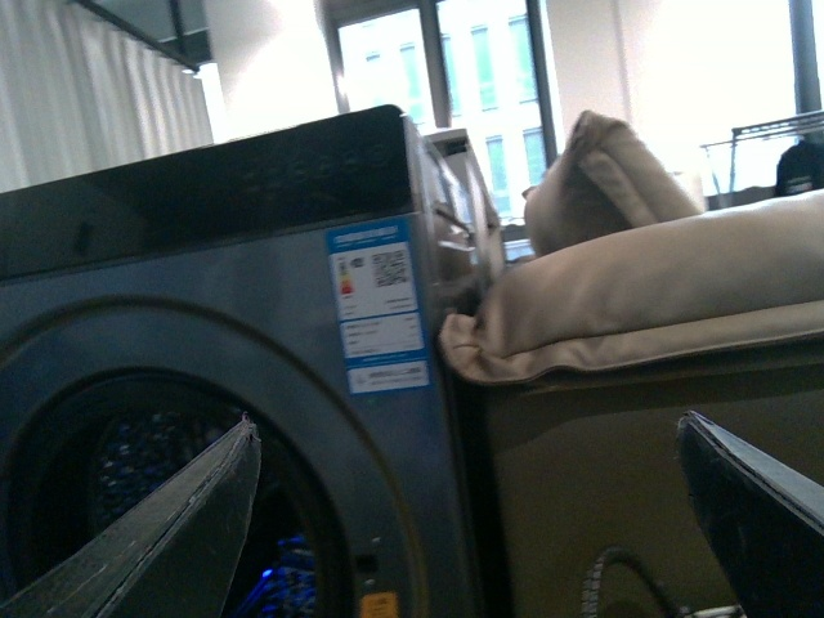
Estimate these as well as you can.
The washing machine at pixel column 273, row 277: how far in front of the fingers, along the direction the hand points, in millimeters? The gripper's remaining advance to be level with the washing machine at pixel column 273, row 277 is 296 mm.
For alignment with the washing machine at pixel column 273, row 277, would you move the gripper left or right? To grasp the washing machine at pixel column 273, row 277, the jaws have to slide left.
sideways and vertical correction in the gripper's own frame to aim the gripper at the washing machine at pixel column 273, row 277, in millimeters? Aligning the claw with the washing machine at pixel column 273, row 277 in the gripper's frame takes 121 mm left and 110 mm down.
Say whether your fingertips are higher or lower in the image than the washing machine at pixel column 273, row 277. The fingertips are lower in the image.
